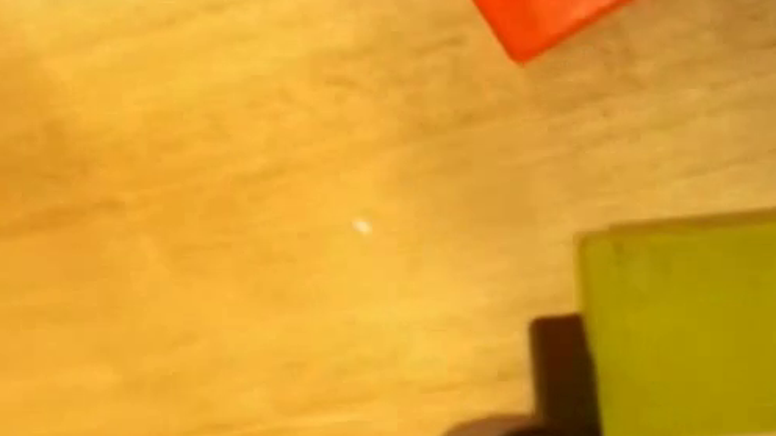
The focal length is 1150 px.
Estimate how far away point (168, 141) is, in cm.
30.1
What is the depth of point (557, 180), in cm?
30.5
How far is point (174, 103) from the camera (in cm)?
29.5
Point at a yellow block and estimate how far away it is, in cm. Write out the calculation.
Position in the image: (728, 296)
Edges: (717, 218), (740, 432)
Apparent size = √((740 - 717)² + (432 - 218)²) = 215 px
Real size ≈ 2.9 cm
Depth = focal length × real size / apparent size = 1150 × 2.9 / 215 = 15.5 cm
